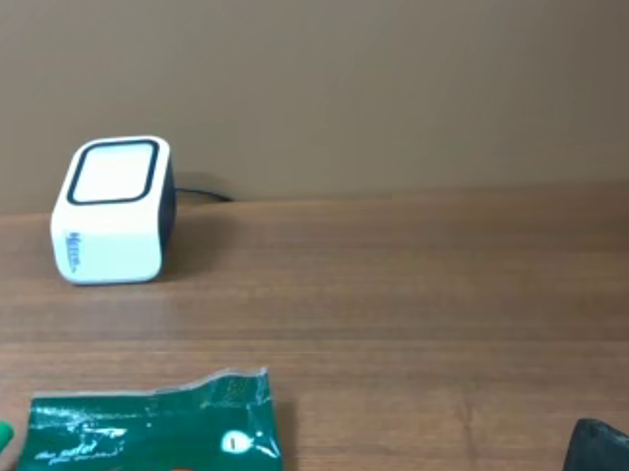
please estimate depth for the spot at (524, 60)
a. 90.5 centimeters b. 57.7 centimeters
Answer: b
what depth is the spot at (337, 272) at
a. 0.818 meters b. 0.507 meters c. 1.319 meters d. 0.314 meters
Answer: b
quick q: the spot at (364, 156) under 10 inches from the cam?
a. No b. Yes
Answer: a
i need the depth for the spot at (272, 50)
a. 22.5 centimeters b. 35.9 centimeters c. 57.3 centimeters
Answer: c
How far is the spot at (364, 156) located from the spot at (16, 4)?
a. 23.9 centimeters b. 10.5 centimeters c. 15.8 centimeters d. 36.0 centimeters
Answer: d
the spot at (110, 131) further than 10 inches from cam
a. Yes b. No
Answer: a
